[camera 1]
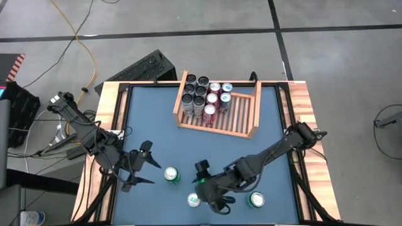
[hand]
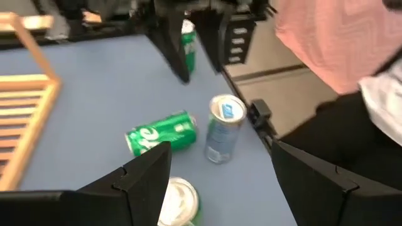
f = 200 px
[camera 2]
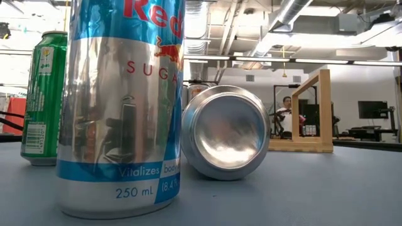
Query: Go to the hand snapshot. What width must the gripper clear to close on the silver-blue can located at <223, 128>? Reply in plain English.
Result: Looks like 49 millimetres.
